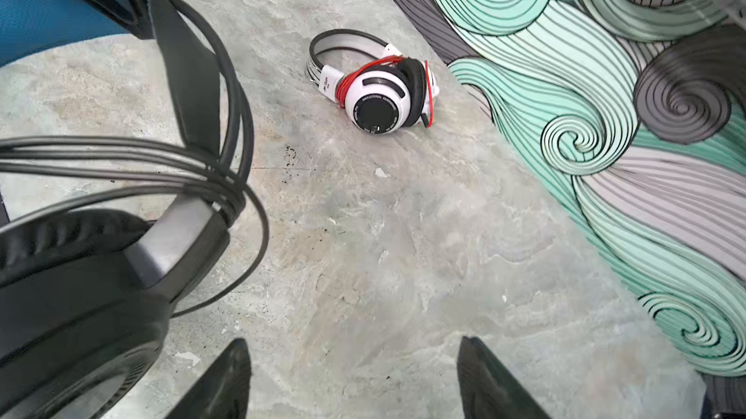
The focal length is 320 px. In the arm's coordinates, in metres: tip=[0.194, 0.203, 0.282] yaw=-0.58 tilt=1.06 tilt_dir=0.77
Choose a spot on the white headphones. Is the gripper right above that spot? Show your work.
White headphones: at (383, 96)
Going straight down, the gripper lands at: (248, 374)
Error right in the image ≈ 0.126 m
Error up in the image ≈ 0.312 m
Image right, in the arm's axes = (cos(yaw), sin(yaw)) = (cos(-0.58), sin(-0.58)) = (0.836, -0.548)
Image up, in the arm's axes = (-sin(yaw), cos(yaw)) = (0.548, 0.836)
Move = error right × image right + error up × image up = 0.126 × (0.836, -0.548) + 0.312 × (0.548, 0.836) = (0.276, 0.192) m
Target = tip + move = (0.194, 0.203) + (0.276, 0.192) = (0.470, 0.395) m
Length of the move = √(0.276² + 0.192²) = 0.336 m
Lined up (within 0.02 m)? 0.336 ≥ 0.02, so no
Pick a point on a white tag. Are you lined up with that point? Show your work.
White tag: at (329, 76)
Going straight down, the gripper lands at: (248, 374)
Error right in the image ≈ 0.057 m
Error up in the image ≈ 0.357 m
Image right, in the arm's axes = (cos(yaw), sin(yaw)) = (cos(-0.58), sin(-0.58)) = (0.836, -0.548)
Image up, in the arm's axes = (-sin(yaw), cos(yaw)) = (0.548, 0.836)
Move = error right × image right + error up × image up = 0.057 × (0.836, -0.548) + 0.357 × (0.548, 0.836) = (0.243, 0.267) m
Target = tip + move = (0.194, 0.203) + (0.243, 0.267) = (0.437, 0.470) m
Length of the move = √(0.243² + 0.267²) = 0.361 m
Lined up (within 0.02 m)? 0.361 ≥ 0.02, so no
